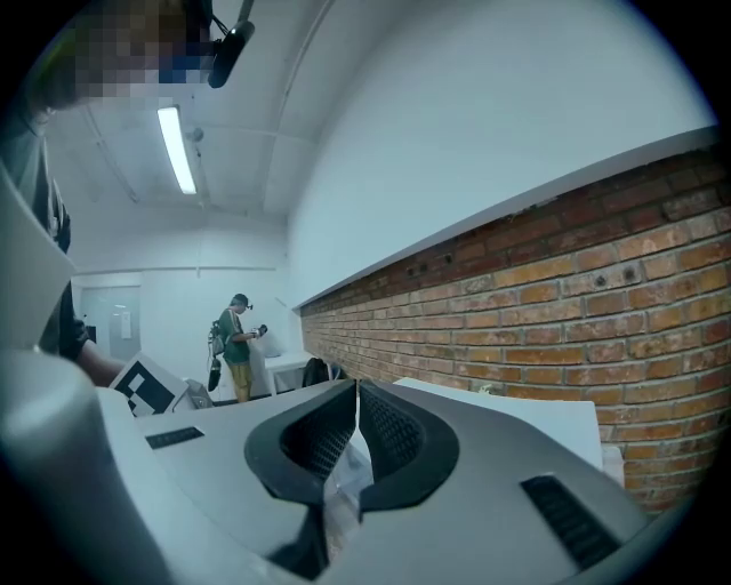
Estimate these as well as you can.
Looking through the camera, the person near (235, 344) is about 164.1 cm away.
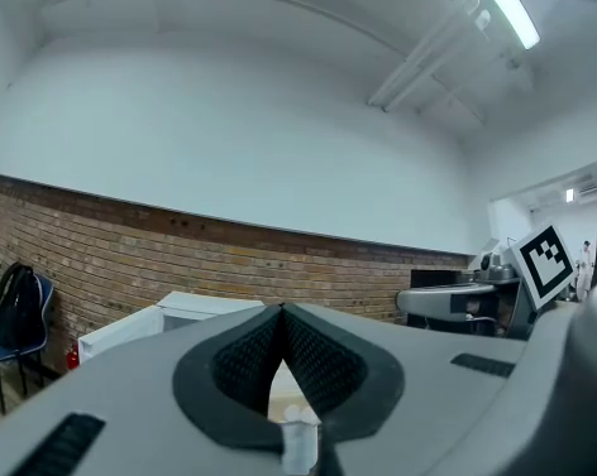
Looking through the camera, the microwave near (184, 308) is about 60.5 cm away.
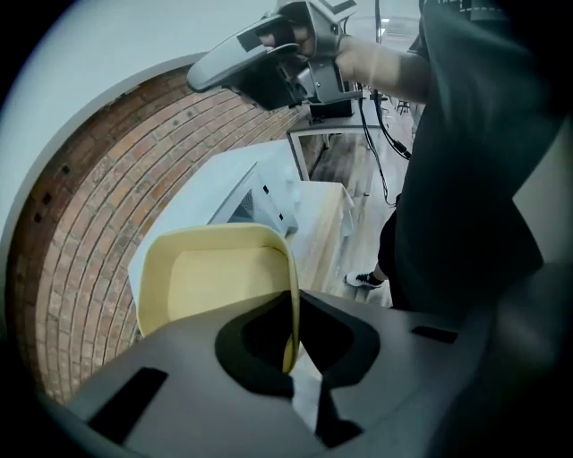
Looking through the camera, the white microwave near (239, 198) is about 23.7 cm away.
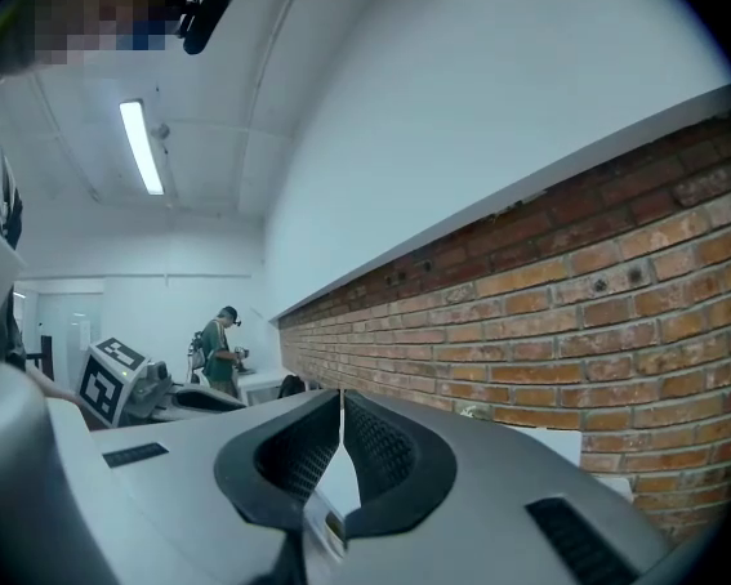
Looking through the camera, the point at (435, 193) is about 44.5 cm away.
